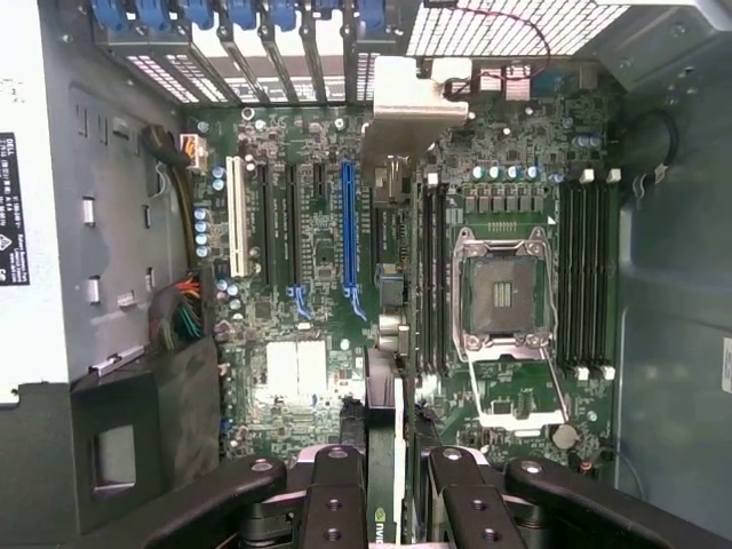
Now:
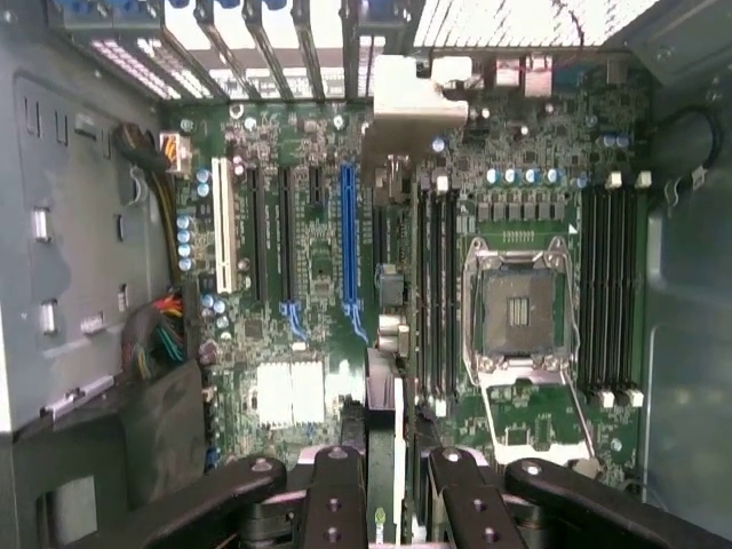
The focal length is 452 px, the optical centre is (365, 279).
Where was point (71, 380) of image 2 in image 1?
[111, 345]
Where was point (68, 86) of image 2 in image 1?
[107, 93]
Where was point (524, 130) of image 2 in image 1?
[506, 131]
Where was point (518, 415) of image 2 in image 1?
[503, 390]
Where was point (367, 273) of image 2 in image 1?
[366, 260]
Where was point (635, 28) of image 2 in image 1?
[600, 40]
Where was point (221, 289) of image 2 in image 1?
[234, 274]
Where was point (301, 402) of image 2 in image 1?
[306, 376]
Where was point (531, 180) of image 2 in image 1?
[513, 175]
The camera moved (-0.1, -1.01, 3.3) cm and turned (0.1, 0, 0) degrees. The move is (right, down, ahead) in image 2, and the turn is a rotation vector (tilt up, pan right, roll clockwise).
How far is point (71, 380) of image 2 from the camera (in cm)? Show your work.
Same point in image 1: (111, 345)
Lens distortion: small
Without the rotation = (111, 345) rotated by (-0.1, 0, 0) degrees = (111, 346)
Parallax in x = 111 - 71 = 40 px
Pixels from centre = 111 - 365 = -254 px
Depth = (focal length * move right - pixels from centre * move ahead) / parallax = (452 * (-0.1) - (-254) * 3.3) / 40 = (-45.2 - (-838.2)) / 40 = 793 / 40 = 19.8 cm
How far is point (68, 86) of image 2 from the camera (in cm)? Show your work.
Same point in image 1: (107, 93)
Lens distortion: small
Without the rotation = (107, 93) rotated by (-0.1, 0, 0) degrees = (107, 94)
Parallax in x = 107 - 68 = 39 px
Pixels from centre = 107 - 365 = -258 px
Depth = (focal length * move right - pixels from centre * move ahead) / parallax = (452 * (-0.1) - (-258) * 3.3) / 39 = (-45.2 - (-851.4)) / 39 = 806.2 / 39 = 20.7 cm
